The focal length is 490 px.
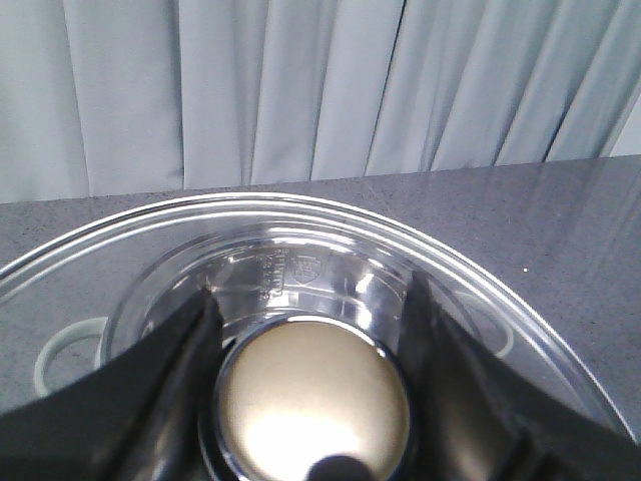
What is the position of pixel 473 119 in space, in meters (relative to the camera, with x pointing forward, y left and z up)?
(0.804, -0.247, 0.161)

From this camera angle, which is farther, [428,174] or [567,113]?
[567,113]

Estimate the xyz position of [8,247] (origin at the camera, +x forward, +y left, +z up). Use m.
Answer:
(0.544, 0.344, -0.031)

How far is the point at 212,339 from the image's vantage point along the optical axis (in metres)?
0.108

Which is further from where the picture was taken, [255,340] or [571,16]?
[571,16]

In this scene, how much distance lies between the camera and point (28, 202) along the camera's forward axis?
61.7cm

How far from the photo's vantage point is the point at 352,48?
653 mm

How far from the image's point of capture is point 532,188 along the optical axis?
82.6 cm

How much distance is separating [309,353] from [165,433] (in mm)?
32

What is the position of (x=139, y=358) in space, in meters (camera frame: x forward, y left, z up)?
(0.084, 0.031, -0.024)

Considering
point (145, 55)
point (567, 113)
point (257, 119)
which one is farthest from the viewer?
point (567, 113)

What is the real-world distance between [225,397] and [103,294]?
17.98 inches

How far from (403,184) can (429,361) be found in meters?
0.692

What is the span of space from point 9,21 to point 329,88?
0.374 m

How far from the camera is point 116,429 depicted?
0.216 ft

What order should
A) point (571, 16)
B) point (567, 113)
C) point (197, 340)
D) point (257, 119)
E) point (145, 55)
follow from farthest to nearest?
point (567, 113) > point (571, 16) > point (257, 119) > point (145, 55) > point (197, 340)

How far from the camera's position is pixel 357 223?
19.7cm

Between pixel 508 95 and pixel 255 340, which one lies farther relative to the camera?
pixel 508 95

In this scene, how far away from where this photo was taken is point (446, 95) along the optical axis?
760 millimetres

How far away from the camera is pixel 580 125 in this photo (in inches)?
35.82

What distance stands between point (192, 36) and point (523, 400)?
0.569 metres

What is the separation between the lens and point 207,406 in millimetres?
96

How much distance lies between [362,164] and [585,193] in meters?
0.389
